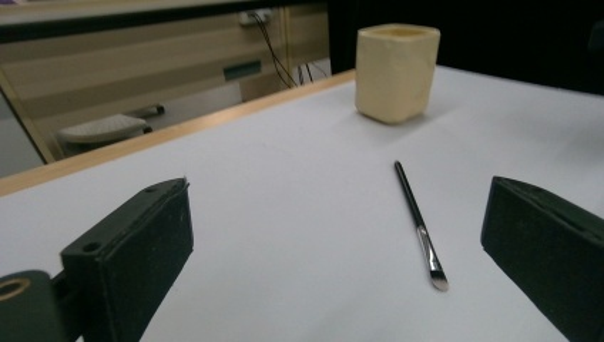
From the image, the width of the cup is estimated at 3.8 in.
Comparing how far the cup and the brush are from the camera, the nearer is the brush.
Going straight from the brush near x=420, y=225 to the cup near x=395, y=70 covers 8.0 in.
